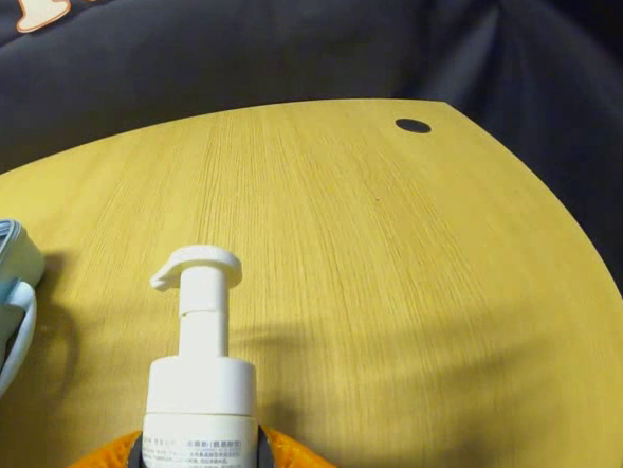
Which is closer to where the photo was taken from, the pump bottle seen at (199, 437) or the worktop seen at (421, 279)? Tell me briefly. Looks like the pump bottle.
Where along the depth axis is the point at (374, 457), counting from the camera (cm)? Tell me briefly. Maybe 16.5 centimeters.
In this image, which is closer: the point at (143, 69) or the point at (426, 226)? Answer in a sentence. The point at (426, 226) is in front.
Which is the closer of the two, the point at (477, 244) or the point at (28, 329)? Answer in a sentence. The point at (28, 329) is nearer the lens.
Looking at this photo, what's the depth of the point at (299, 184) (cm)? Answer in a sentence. It's roughly 37.8 centimeters from the lens.
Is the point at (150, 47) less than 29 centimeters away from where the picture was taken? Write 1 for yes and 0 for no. 0
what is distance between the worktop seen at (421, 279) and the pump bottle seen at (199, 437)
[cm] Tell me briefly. Just about 22.6 centimeters.
